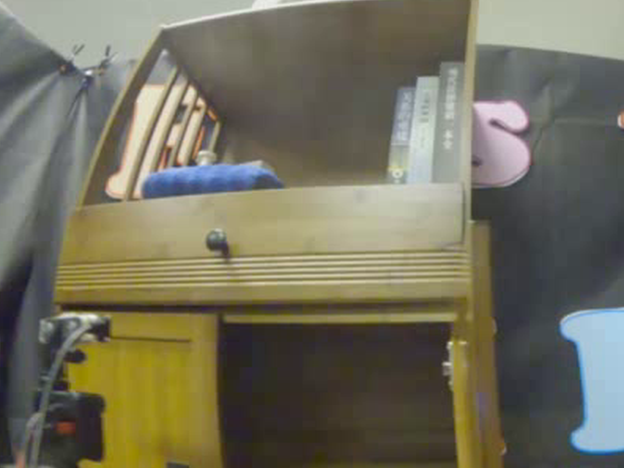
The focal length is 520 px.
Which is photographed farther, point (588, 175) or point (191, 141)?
point (191, 141)

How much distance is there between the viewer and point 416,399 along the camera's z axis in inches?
31.33

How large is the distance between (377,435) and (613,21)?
110.91 inches

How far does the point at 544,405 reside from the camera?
2.570 ft

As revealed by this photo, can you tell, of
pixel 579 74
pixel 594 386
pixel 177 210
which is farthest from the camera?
pixel 579 74

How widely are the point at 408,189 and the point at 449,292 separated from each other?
0.15 meters

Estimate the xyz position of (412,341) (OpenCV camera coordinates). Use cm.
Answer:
(16.5, 20.5, 83.0)

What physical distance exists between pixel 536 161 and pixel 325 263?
65.6cm

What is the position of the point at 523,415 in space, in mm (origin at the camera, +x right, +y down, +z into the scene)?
(357, 371, 788)

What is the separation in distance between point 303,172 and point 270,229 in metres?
0.51

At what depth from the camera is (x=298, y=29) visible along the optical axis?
3.033ft

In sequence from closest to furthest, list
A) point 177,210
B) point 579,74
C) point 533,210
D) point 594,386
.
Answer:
point 177,210
point 594,386
point 533,210
point 579,74

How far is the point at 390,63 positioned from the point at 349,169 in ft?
0.85

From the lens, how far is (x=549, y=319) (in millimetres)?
849

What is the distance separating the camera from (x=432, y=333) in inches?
32.46

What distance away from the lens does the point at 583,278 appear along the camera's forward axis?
2.826 ft

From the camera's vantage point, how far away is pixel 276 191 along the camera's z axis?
63.8 centimetres

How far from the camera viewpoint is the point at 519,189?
0.98m

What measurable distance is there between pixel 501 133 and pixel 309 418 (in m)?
0.77

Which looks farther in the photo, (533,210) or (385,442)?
(533,210)

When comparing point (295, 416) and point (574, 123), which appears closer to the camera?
point (295, 416)

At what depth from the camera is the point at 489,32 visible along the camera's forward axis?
2673 mm

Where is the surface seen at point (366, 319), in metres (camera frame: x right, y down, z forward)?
(0.058, 0.104, 0.545)
